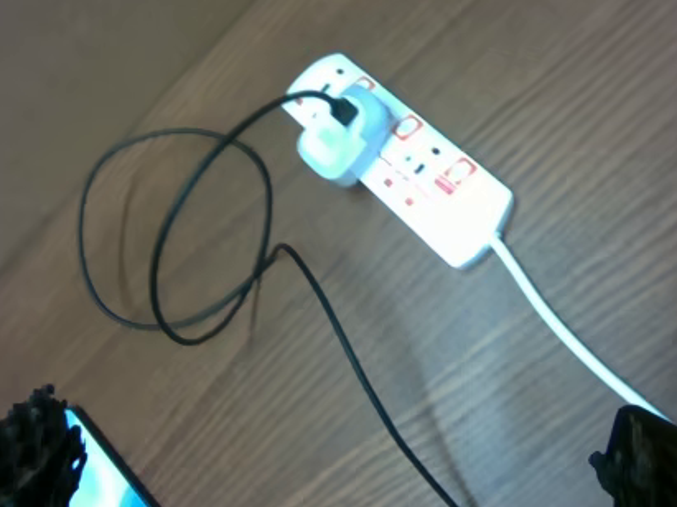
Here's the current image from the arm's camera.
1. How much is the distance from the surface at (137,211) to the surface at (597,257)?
403 millimetres.
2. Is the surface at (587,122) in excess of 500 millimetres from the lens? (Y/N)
N.
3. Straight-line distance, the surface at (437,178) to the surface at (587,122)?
111 millimetres.
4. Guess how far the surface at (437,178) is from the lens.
374 millimetres.
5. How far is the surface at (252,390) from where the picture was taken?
435 millimetres.
